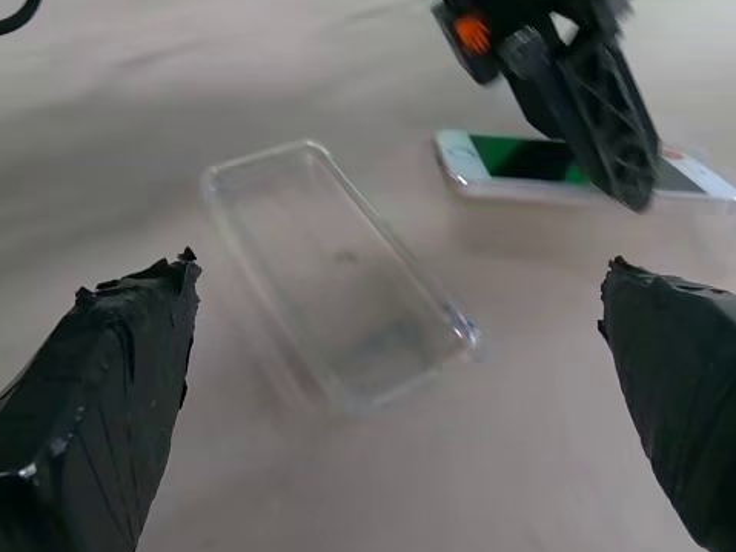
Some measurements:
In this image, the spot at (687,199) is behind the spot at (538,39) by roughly 69 millimetres.
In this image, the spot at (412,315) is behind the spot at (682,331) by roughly 144 millimetres.
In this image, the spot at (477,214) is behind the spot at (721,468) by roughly 188 millimetres.
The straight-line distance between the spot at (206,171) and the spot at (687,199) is 209 millimetres.
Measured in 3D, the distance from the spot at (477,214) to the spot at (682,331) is 184 millimetres.
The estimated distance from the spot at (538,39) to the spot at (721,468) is 166 millimetres.
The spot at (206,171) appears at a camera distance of 247 millimetres.
